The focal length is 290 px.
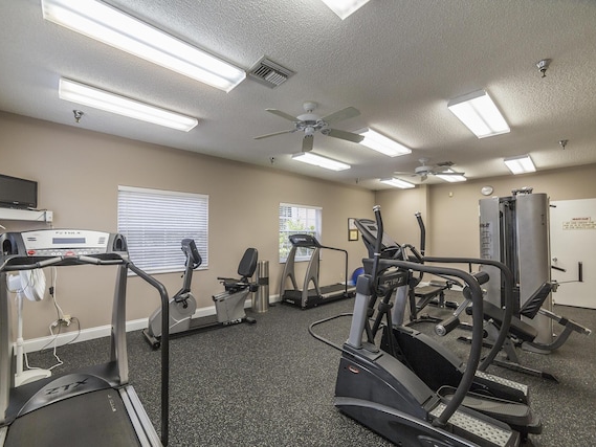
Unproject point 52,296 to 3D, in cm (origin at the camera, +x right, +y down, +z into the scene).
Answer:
(-297, 88, 335)

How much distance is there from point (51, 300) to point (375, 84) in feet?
14.2

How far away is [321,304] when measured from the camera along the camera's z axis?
18.5 feet

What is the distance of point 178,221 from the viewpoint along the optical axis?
179 inches

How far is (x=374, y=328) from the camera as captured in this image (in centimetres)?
234

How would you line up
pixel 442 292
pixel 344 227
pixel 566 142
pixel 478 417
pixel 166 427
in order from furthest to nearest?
pixel 344 227 > pixel 442 292 > pixel 566 142 > pixel 478 417 > pixel 166 427

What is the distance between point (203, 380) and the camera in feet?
8.79

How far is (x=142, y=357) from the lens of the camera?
3.10 meters

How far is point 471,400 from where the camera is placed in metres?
2.15

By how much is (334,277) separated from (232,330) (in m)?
3.75

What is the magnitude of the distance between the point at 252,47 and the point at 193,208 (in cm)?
318

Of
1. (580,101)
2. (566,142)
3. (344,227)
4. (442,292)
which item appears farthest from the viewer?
(344,227)

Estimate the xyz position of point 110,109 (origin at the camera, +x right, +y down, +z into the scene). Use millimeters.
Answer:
(-1950, -1187, 2897)

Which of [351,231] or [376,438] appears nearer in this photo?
[376,438]

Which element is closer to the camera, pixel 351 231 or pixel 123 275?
pixel 123 275

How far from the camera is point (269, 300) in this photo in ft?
18.5

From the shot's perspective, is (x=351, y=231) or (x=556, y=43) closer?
(x=556, y=43)

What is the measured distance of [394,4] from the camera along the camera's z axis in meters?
1.71

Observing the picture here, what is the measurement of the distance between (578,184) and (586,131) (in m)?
2.60

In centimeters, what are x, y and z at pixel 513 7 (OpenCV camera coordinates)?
(129, -129, 175)

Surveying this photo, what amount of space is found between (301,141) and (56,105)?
2.87 m

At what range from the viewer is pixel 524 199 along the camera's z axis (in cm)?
369

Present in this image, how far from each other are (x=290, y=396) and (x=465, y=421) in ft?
4.25
